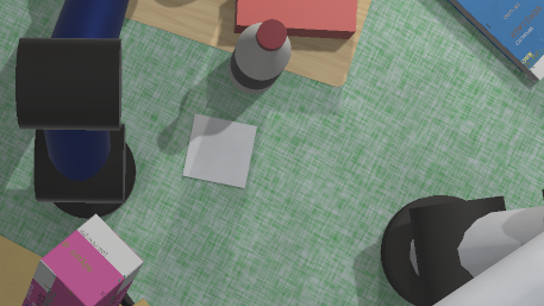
What's the camera's distance to the tile at (219, 150), in cm? Format: JSON
=> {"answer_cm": 140}
I'd like the distance from the camera to the point at (279, 187). Report lengths in cm. Format: JSON
=> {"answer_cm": 141}
Does the gap between the lens and the point at (455, 0) exceed 70 centimetres? Format: JSON
=> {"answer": true}
The point at (132, 172) — depth, in cm? Format: JSON
=> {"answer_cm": 136}
Work out how far the point at (89, 164) is from the camera's viewpoint. Report lengths in cm. Format: JSON
=> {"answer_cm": 116}
